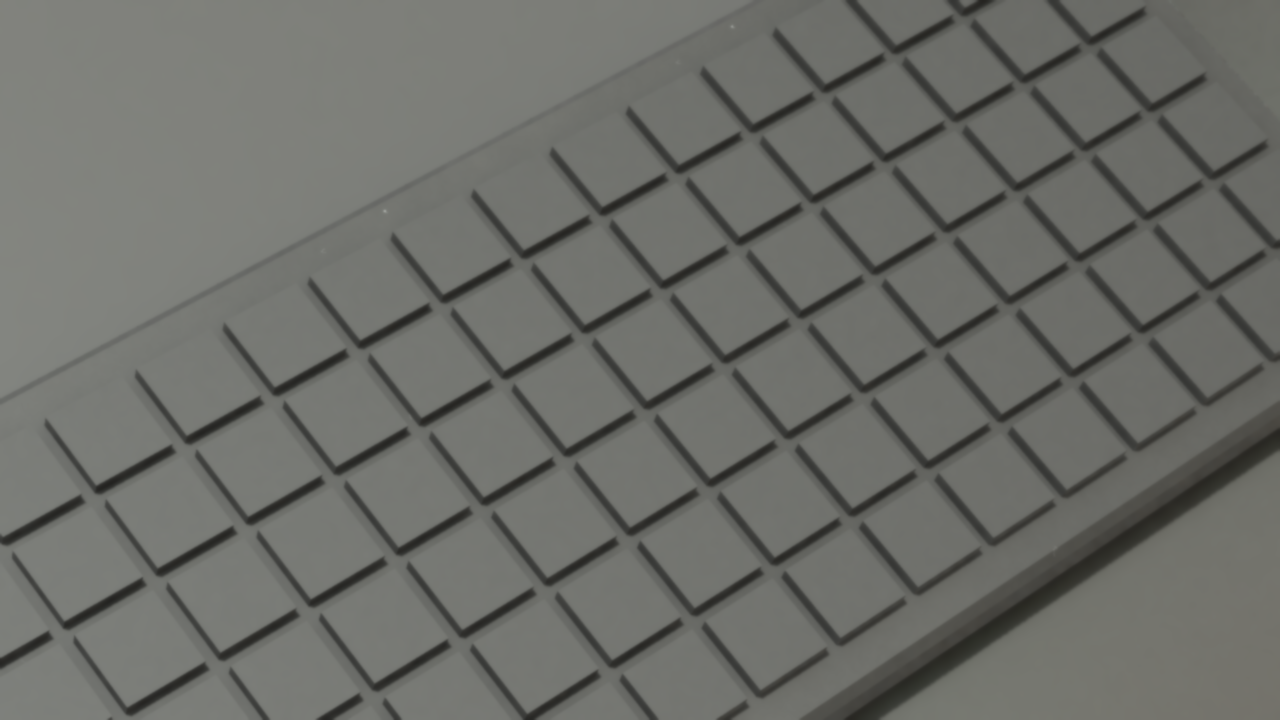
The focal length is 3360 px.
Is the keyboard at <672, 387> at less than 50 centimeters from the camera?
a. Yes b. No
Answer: b
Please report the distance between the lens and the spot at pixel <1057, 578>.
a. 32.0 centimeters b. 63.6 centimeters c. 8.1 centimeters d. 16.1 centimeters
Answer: b
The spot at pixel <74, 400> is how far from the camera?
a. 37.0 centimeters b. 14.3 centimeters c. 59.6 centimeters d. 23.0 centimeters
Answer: c
